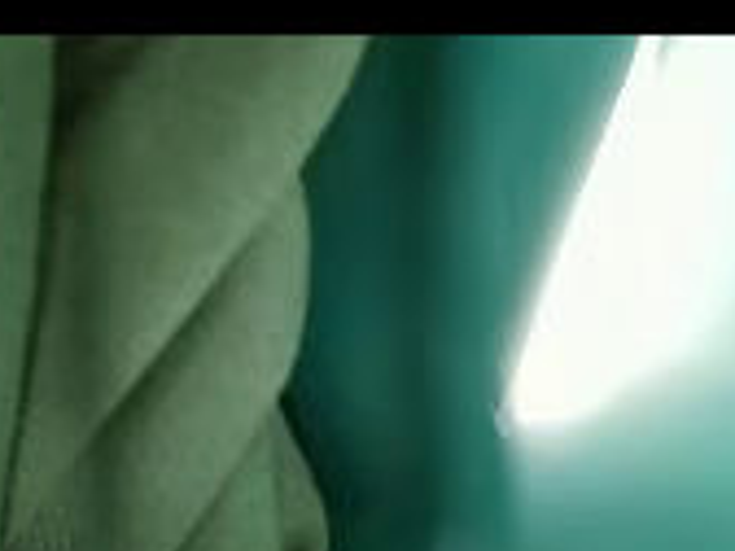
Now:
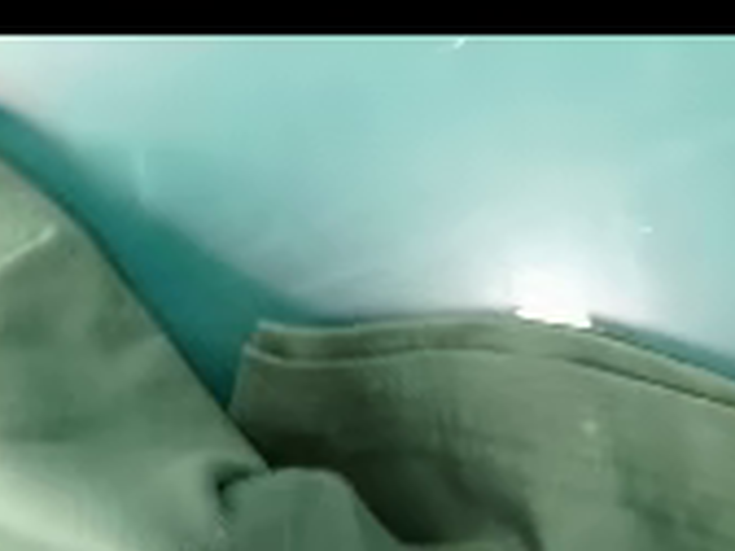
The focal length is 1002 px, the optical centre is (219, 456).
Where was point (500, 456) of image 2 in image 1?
out of view
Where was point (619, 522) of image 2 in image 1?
out of view
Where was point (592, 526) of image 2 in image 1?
out of view
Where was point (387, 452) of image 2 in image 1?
out of view
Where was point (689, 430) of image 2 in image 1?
out of view
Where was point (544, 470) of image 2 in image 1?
out of view
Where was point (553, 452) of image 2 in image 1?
out of view
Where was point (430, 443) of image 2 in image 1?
out of view
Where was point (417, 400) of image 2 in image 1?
out of view
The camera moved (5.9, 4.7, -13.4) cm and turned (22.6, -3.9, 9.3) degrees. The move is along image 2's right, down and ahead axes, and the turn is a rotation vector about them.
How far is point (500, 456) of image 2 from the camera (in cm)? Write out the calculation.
Same point in image 1: out of view, so can't triangulate
Estimated depth ≈ 18.9 cm
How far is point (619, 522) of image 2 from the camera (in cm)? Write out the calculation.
Same point in image 1: out of view, so can't triangulate
Estimated depth ≈ 18.1 cm
